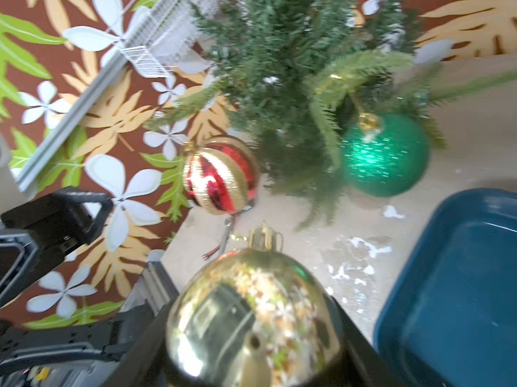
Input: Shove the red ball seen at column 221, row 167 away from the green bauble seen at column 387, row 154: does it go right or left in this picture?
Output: left
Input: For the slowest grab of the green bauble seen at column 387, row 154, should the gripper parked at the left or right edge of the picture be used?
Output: left
